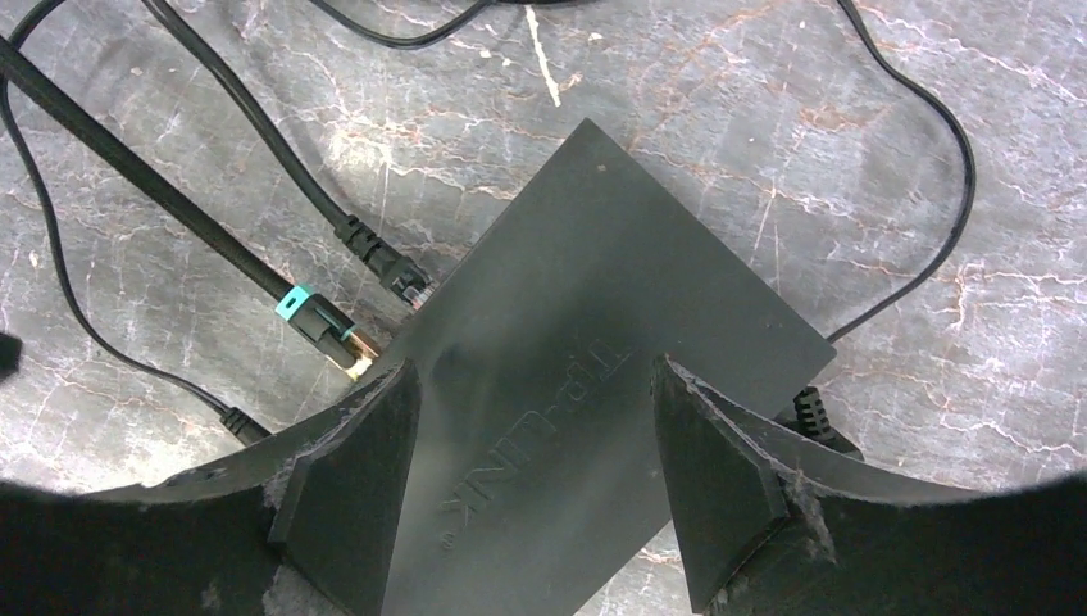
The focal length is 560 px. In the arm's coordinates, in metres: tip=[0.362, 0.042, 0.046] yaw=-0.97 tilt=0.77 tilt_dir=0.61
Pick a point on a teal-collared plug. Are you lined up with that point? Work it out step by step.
Teal-collared plug: at (307, 311)
Going straight down, the gripper lands at: (536, 361)
Offset right in the picture ≈ -0.070 m
Offset up in the picture ≈ 0.014 m
Picture right, in the arm's axes = (cos(yaw), sin(yaw)) = (cos(-0.97), sin(-0.97)) = (0.565, -0.825)
Picture up, in the arm's axes = (-sin(yaw), cos(yaw)) = (0.825, 0.565)
Move = offset right * picture right + offset up * picture up = -0.070 * (0.565, -0.825) + 0.014 * (0.825, 0.565) = (-0.028, 0.066) m
Goal = tip + move = (0.362, 0.042) + (-0.028, 0.066) = (0.334, 0.108) m
Distance to move = sqrt((-0.028)^2 + 0.066^2) = 0.072 m
Lined up (within 0.02 m)? 0.072 >= 0.02, so no
